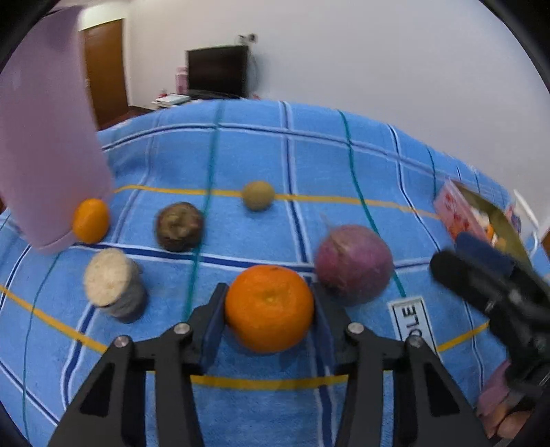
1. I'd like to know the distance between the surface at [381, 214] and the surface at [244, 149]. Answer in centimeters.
15.9 centimeters
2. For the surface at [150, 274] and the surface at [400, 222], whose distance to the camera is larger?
the surface at [400, 222]
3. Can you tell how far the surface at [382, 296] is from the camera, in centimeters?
13.6 centimeters
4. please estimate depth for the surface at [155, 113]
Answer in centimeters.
20.9 centimeters
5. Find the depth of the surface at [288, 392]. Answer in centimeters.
9.1 centimeters
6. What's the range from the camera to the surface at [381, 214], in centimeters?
19.7 centimeters
